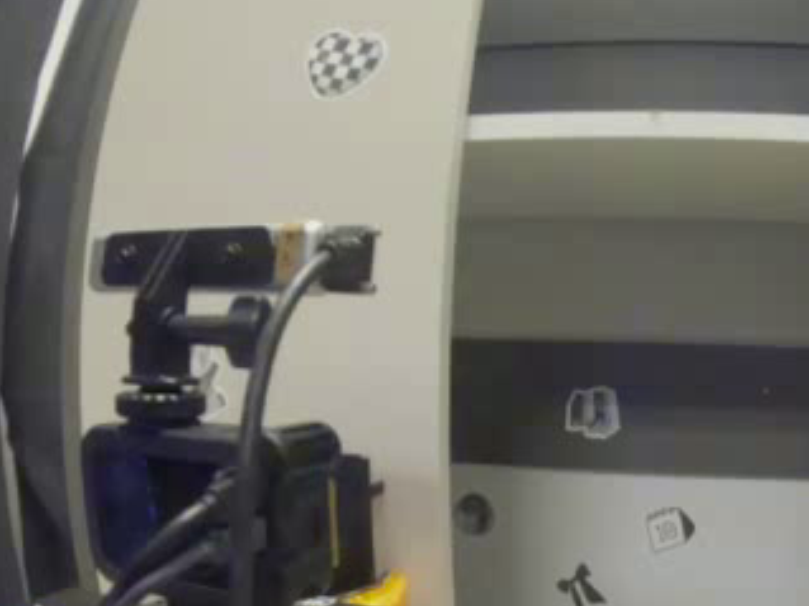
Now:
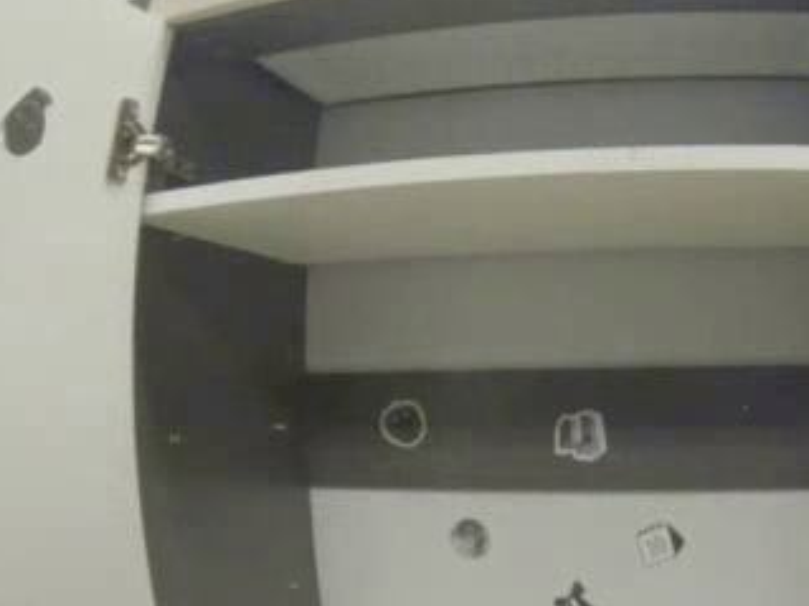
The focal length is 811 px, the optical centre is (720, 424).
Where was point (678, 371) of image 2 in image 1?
[698, 351]
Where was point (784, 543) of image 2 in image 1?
[800, 535]
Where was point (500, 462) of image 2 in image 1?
[508, 437]
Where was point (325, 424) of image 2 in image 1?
hidden
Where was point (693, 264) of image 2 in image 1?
[719, 239]
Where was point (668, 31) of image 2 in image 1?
out of view
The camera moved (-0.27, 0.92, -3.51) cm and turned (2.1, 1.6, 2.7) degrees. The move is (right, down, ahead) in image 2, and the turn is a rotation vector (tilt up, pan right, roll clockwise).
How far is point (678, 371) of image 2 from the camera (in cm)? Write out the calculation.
In image 1: (698, 351)
Lens distortion: too large to triangulate
Depth ≈ 75.0 cm
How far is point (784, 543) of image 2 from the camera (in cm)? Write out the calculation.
In image 1: (800, 535)
Lens distortion: too large to triangulate
Depth ≈ 76.9 cm
